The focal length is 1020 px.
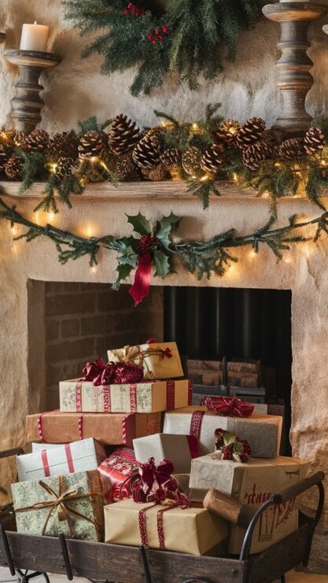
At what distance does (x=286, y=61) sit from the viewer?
12.7ft

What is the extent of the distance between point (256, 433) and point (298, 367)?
1.31 ft

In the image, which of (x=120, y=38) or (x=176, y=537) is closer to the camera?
(x=176, y=537)

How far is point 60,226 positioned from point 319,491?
1.56 m

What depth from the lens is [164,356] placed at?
4.11 metres

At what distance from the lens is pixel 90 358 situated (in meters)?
5.07

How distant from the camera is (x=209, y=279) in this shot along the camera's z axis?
13.5 ft

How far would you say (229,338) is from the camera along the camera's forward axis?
499 cm

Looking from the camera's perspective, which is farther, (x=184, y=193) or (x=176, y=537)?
(x=184, y=193)

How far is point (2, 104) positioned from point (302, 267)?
1608 millimetres

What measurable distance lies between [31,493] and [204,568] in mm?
719

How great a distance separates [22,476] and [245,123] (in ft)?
5.22

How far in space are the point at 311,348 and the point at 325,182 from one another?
0.68m

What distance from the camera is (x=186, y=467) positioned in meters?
3.80

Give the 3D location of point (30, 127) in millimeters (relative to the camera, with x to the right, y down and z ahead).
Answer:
(-587, -722, 4443)

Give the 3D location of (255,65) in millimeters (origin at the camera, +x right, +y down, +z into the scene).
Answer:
(369, -914, 4096)

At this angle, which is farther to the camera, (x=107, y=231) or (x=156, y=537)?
(x=107, y=231)

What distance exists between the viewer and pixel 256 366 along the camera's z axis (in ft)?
15.6

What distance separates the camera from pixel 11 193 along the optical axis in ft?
14.2

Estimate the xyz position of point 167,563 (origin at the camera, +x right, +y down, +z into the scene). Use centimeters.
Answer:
(1, 89, 335)

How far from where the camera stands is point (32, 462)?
3.92m
